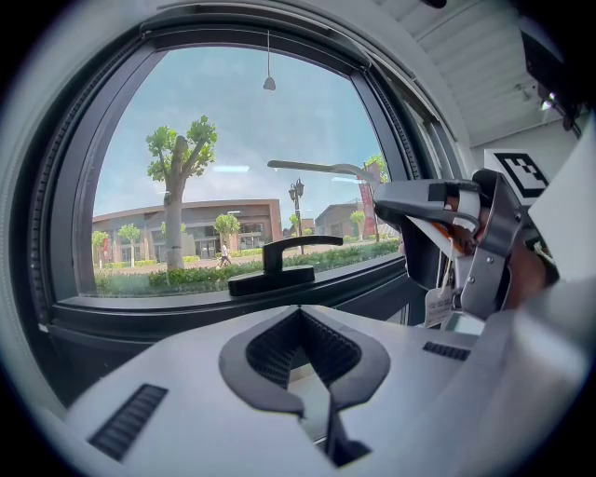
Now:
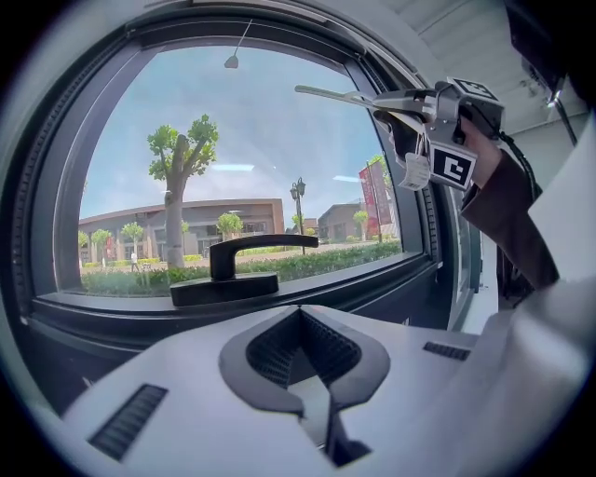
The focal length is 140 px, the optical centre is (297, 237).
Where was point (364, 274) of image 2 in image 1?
[375, 265]
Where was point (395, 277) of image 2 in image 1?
[398, 268]
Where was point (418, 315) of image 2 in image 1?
[417, 304]
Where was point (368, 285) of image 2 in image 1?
[379, 273]
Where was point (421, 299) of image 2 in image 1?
[419, 288]
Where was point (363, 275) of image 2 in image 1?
[375, 266]
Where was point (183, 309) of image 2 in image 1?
[243, 298]
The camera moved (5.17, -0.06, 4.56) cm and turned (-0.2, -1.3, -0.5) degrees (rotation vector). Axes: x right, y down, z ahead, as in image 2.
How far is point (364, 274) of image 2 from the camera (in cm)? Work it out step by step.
Same point in image 1: (375, 265)
Lens distortion: too large to triangulate
Depth ≈ 18.6 cm
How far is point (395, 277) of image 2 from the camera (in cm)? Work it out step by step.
Same point in image 1: (398, 268)
Lens distortion: too large to triangulate
Depth ≈ 19.3 cm
